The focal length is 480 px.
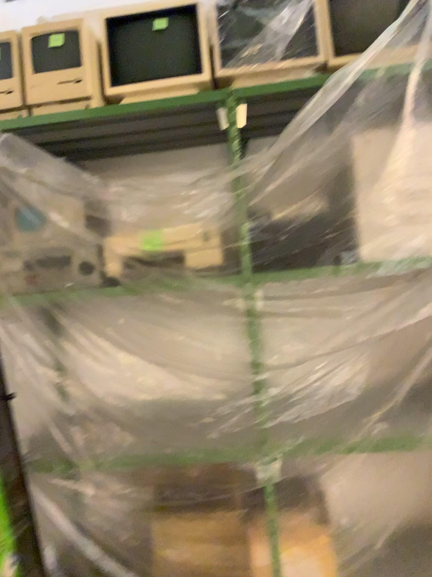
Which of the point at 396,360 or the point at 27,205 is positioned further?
the point at 27,205

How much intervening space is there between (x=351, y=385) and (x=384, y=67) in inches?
44.0

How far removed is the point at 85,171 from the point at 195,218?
0.70m

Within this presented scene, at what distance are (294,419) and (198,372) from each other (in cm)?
39

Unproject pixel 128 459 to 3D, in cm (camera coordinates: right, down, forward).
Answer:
(-33, 68, 184)

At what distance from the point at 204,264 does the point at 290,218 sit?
14.9 inches

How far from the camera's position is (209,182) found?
65.3 inches

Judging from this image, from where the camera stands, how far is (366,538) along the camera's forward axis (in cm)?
171

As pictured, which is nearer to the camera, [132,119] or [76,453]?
[76,453]

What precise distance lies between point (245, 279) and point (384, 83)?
81 centimetres

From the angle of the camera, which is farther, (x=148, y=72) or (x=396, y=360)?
(x=148, y=72)

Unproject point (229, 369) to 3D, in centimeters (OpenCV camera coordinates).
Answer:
(5, 32, 173)

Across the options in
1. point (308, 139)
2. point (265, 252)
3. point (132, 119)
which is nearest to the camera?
point (308, 139)

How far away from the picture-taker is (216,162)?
7.71ft

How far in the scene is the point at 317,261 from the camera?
164cm

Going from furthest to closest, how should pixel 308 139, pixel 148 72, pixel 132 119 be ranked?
pixel 132 119 > pixel 148 72 > pixel 308 139

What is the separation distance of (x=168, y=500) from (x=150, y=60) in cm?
167

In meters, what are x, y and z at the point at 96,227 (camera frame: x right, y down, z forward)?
(-0.45, -0.21, 1.81)

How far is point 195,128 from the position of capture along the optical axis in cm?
229

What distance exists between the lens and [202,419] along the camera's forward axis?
5.84 ft

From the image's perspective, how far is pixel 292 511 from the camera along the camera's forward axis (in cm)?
172

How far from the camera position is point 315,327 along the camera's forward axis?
1690 mm

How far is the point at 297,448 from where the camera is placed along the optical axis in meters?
1.74
